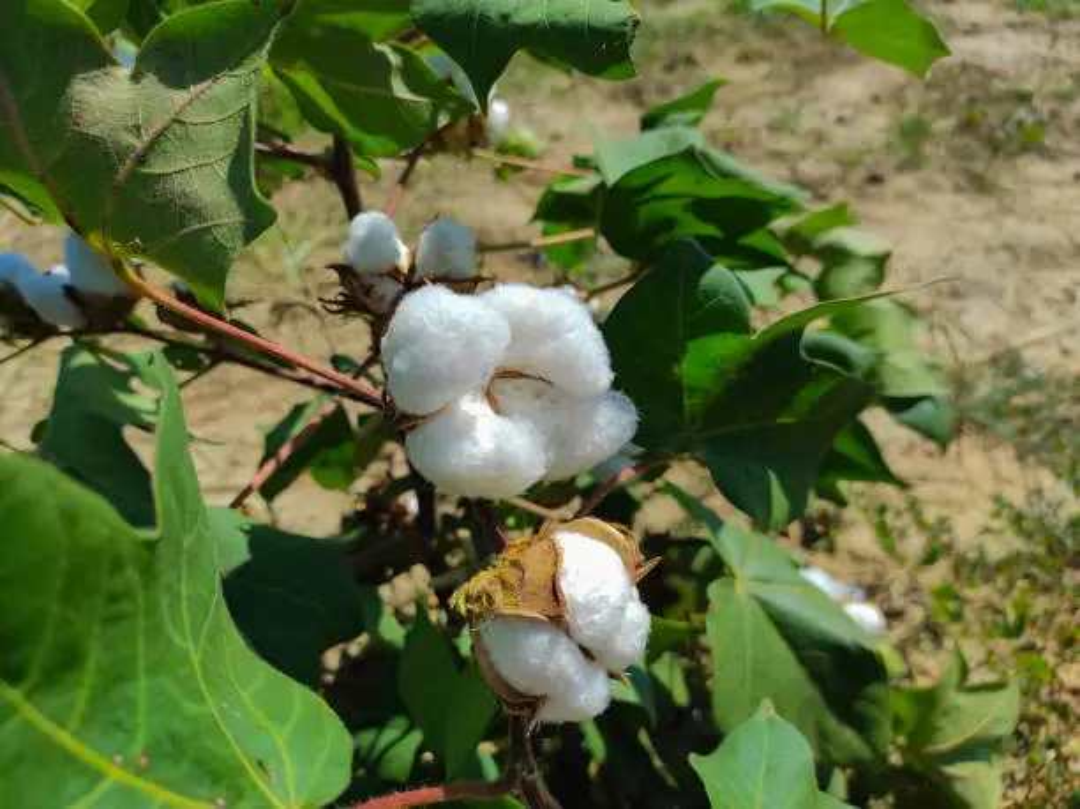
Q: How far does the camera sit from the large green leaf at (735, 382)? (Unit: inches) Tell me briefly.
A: 20.1 inches or so.
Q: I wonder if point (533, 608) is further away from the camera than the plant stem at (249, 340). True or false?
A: false
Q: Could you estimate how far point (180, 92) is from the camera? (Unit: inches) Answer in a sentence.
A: Its depth is about 16.4 inches.
